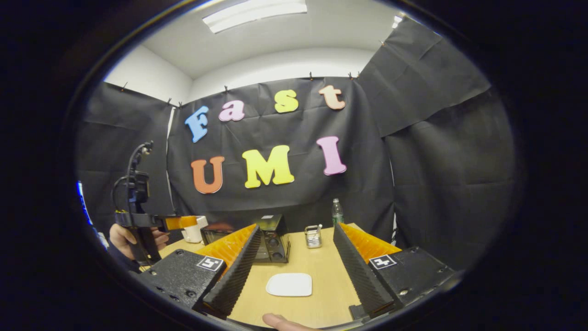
From the camera's viewpoint, the farther of the spot at pixel <349, 65> and the spot at pixel <366, 168> is the spot at pixel <349, 65>.
The Euclidean distance from the spot at pixel <349, 65> to the spot at pixel <379, 249> measures 2505 millimetres.
Between the spot at pixel <366, 168> and the spot at pixel <204, 129>, the distance is 1386 millimetres.
From where the picture was taken, the spot at pixel <204, 129> is about 1107 millimetres away.
A straight line from the spot at pixel <369, 74> to the spot at pixel <338, 195> would be 1181 millimetres long.
